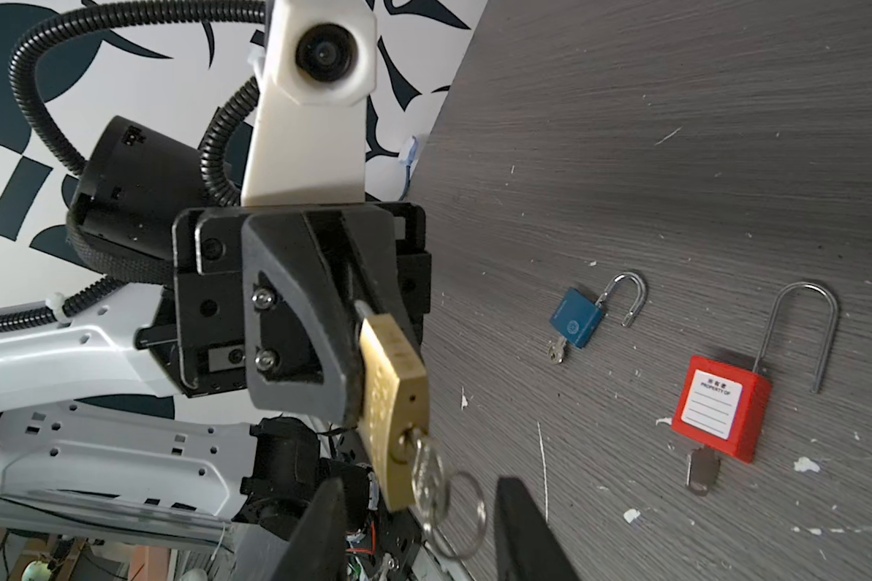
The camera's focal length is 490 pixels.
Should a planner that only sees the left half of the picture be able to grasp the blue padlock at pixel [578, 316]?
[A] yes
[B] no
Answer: [B]
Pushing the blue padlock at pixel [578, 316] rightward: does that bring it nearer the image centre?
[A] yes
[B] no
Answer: [B]
